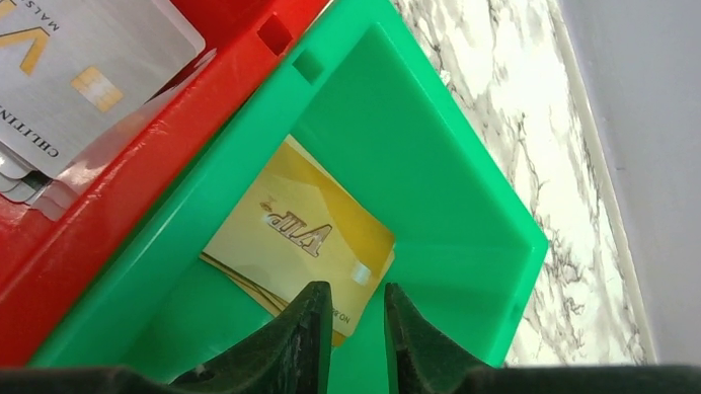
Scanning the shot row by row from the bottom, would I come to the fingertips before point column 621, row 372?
no

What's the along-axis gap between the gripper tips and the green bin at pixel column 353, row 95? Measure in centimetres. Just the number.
4.3

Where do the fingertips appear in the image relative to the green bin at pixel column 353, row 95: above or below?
below

